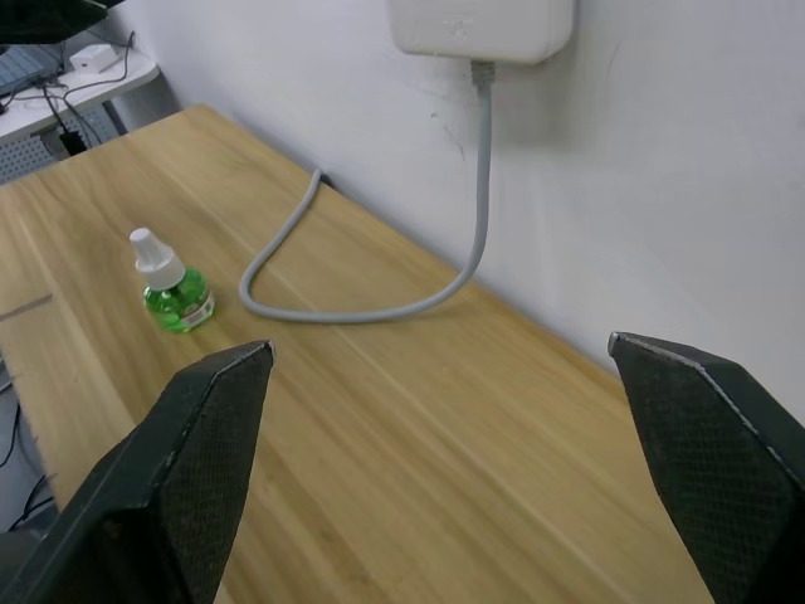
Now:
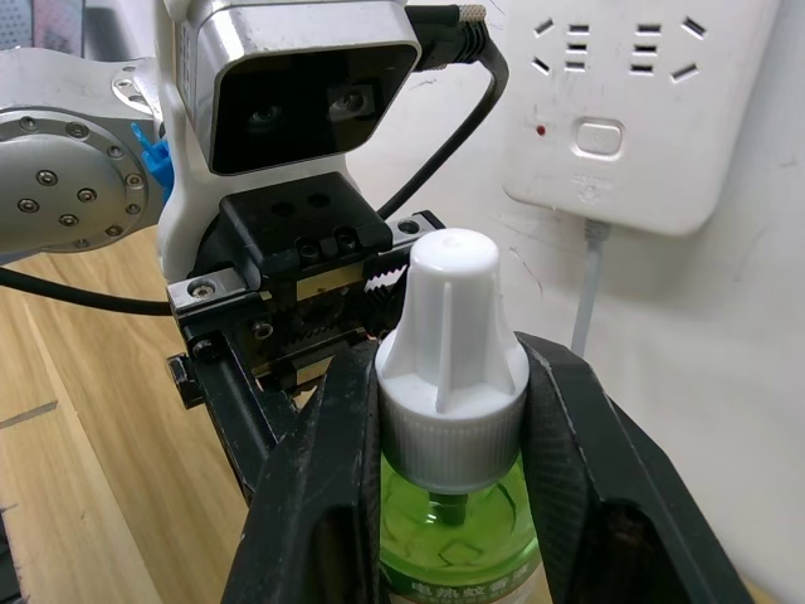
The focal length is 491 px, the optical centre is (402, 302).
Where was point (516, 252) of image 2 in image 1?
[437, 117]
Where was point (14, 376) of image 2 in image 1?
[15, 278]
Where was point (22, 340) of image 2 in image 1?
[19, 248]
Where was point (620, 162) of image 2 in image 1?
out of view
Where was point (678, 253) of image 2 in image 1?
[556, 87]
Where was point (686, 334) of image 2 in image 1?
[575, 169]
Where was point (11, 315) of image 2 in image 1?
[9, 227]
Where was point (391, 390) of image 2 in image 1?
moved
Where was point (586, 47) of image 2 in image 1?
out of view
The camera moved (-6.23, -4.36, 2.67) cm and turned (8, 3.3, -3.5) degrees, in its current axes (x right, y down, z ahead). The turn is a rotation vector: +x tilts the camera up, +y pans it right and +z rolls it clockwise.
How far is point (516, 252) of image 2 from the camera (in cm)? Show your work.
In image 1: (437, 117)
Lens distortion: small
With the camera's turn undone = (437, 117) rotated by (-8, -3.3, 3.5) degrees = (416, 194)
Disparity in x = 416 − 516 = -100 px
Pixels from centre = 416 − 402 = 14 px
Depth = (focal length × move right − pixels from centre × move ahead) / disparity = (491 × (-6.23) − 14 × 2.67) / (-100) = (-3058.93 − 37.38) / (-100) = -3096.31 / (-100) = 31.0 cm
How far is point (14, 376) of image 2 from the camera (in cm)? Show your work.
In image 1: (15, 278)
Lens distortion: small
With the camera's turn undone = (15, 278) rotated by (-8, -3.3, 3.5) degrees = (-33, 321)
Disparity in y = 321 − 376 = -55 px
Pixels from centre = 321 − 302 = 19 px
Depth = (focal length × move down − pixels from centre × move ahead) / disparity = (491 × (-4.36) − 19 × 2.67) / (-55) = (-2140.76 − 50.73) / (-55) = -2191.49 / (-55) = 39.8 cm
